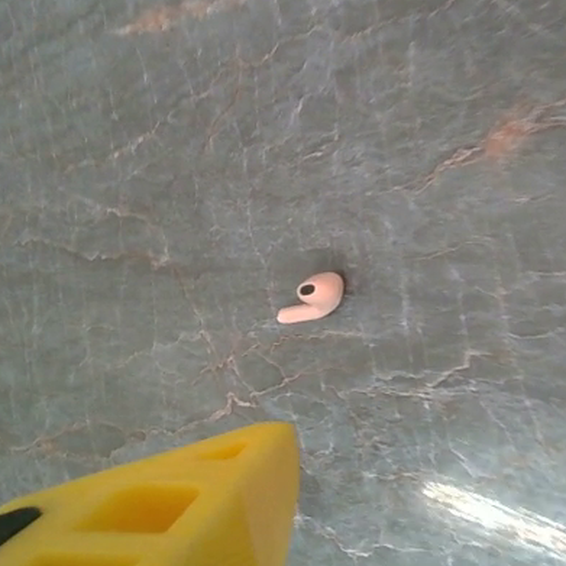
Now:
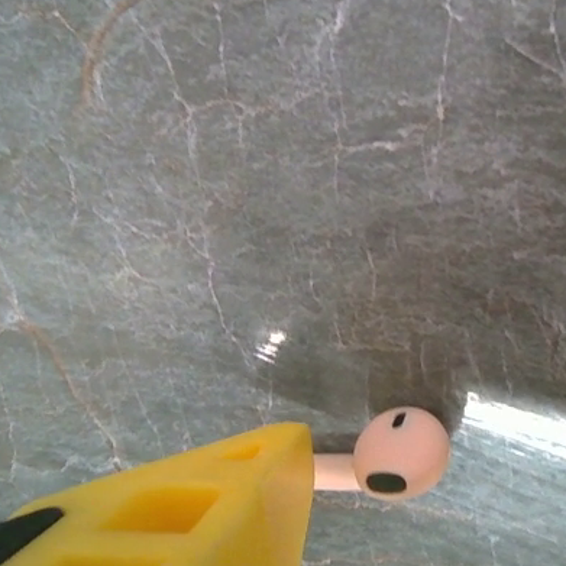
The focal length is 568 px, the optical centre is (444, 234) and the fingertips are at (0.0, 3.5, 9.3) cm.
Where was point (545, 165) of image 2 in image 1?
[375, 153]
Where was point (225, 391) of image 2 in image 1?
[253, 282]
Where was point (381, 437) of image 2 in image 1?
[314, 286]
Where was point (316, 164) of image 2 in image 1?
[292, 165]
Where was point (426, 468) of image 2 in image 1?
[334, 300]
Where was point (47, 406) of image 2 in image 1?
[173, 305]
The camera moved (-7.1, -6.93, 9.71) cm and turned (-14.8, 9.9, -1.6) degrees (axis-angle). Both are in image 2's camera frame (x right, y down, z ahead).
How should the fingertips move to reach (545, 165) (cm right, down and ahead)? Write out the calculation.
In image 1: (375, 153)
Lens distortion: small
Without the rotation = (375, 153) rotated by (14.8, -9.9, 1.6) degrees = (267, -17)
Disparity in x = 267 - 545 = -278 px
Pixels from centre = 267 - 444 = -177 px
Depth = (focal length * move right - pixels from centre * move ahead) / disparity = (568 * (-7.1) - (-177) * 9.71) / (-278) = (-4032.8 - (-1718.67)) / (-278) = -2314.13 / (-278) = 8.3 cm
Right of the camera = (x - centre x) * depth / focal length = (545 - 444) * 8.3 / 568 = 1.5 cm
Down from the camera = (y - centre y) * depth / focal length = (165 - 234) * 8.3 / 568 = -1.0 cm
From the fingertips = (right, down, depth) - fingertips = (1.5, -1.0, 8.3) - (0.0, 3.5, 9.3) = (1.5, -4.5, -1.0) cm
If I closed now, would that point be between the fingertips? no
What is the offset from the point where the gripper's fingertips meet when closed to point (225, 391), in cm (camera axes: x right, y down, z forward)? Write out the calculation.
In image 1: (253, 282)
Lens distortion: small
Without the rotation = (253, 282) rotated by (14.8, -9.9, 1.6) degrees = (133, 124)
Disparity in y = 124 - 391 = -267 px
Pixels from centre = 124 - 234 = -110 px
Depth = (focal length * move down - pixels from centre * move ahead) / disparity = (568 * (-6.93) - (-110) * 9.71) / (-267) = (-3936.24 - (-1068.1)) / (-267) = -2868.14 / (-267) = 10.7 cm
Right of the camera = (x - centre x) * depth / focal length = (225 - 444) * 10.7 / 568 = -4.1 cm
Down from the camera = (y - centre y) * depth / focal length = (391 - 234) * 10.7 / 568 = 3.0 cm
From the fingertips = (right, down, depth) - fingertips = (-4.1, 3.0, 10.7) - (0.0, 3.5, 9.3) = (-4.1, -0.5, 1.4) cm
If I closed now, would that point be between the fingertips? maybe
